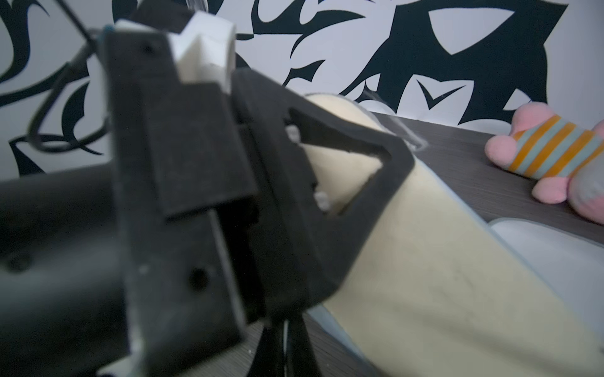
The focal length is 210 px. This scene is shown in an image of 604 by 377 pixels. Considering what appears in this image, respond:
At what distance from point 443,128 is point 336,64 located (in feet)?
0.866

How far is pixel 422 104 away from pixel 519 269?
0.471 metres

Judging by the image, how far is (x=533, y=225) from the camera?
0.217 metres

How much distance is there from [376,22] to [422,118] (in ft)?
0.690

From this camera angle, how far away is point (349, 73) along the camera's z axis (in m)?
0.493

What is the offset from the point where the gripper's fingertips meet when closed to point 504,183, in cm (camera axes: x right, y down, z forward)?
(32.1, -6.0, 22.1)

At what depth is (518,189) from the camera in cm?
30.9

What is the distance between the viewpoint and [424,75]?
428mm

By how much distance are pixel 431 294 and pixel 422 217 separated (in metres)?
0.026

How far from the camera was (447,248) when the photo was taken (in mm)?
81

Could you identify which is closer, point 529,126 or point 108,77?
point 108,77

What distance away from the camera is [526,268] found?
83 mm

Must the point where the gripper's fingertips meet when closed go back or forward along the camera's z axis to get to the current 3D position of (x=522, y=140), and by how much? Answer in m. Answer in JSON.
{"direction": "forward", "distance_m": 0.206}

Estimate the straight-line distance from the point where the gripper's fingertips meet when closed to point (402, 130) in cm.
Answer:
43.7

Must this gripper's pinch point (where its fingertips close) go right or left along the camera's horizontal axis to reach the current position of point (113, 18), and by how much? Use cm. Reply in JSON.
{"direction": "left", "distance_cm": 35.6}

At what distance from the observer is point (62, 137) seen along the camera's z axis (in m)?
0.407

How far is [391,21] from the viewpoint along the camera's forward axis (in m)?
0.403

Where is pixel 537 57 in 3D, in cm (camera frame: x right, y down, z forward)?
(40.2, -20.2, 34.4)

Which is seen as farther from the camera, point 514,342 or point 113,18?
point 113,18

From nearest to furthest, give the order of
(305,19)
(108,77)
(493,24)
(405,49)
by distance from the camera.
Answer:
(108,77) < (493,24) < (405,49) < (305,19)

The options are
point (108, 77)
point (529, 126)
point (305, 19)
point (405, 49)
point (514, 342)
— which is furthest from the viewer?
point (305, 19)

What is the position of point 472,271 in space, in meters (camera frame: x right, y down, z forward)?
(0.068, 0.028, 0.079)

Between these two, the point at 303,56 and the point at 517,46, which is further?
the point at 303,56

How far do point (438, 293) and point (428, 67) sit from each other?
0.487 metres

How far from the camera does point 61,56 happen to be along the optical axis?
0.378 meters

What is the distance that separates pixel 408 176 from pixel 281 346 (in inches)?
3.07

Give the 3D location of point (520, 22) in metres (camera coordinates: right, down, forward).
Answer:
(0.360, -0.245, 0.331)
